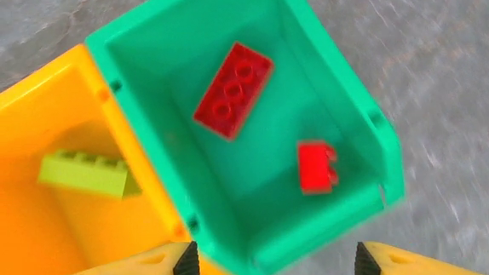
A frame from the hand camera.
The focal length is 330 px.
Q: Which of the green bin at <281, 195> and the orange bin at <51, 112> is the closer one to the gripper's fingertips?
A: The green bin
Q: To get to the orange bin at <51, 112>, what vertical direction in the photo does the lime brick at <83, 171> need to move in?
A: Up
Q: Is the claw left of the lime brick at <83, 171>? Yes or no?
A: No
